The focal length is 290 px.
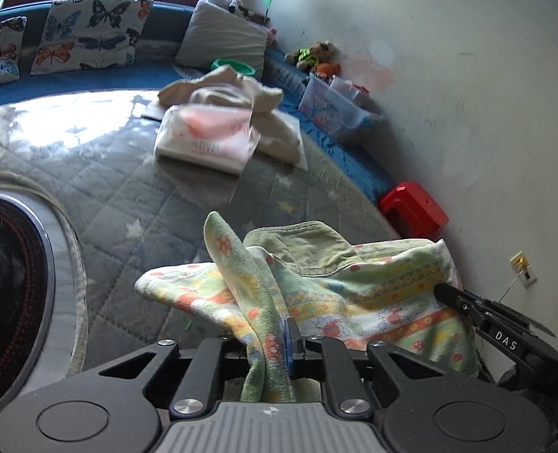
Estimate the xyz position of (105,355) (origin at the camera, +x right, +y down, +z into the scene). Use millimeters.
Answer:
(-125, 89, 160)

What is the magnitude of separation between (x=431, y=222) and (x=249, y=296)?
47.84 inches

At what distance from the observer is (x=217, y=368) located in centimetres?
7.5

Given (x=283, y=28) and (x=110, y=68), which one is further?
(x=283, y=28)

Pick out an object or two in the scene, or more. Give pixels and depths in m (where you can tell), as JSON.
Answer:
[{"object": "grey quilted bed", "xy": [148, 201], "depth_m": 0.277}, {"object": "green floral terry-cloth garment", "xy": [351, 293]}]

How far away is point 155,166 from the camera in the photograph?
0.317 metres

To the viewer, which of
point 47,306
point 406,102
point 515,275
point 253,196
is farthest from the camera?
point 406,102

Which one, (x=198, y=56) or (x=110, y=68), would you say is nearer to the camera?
(x=110, y=68)

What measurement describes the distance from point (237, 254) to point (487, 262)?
154.9 cm

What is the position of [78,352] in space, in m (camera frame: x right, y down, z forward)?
(-0.143, 0.086, 0.150)

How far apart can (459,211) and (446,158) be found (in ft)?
0.947

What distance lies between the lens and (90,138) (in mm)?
300

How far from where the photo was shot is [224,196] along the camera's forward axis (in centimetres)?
33.4

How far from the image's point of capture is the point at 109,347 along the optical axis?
0.547 ft

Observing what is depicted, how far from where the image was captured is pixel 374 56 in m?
1.462

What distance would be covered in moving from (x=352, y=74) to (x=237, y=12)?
35.95 inches

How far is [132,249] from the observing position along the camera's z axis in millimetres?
230

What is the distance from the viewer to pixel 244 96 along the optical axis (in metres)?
0.463
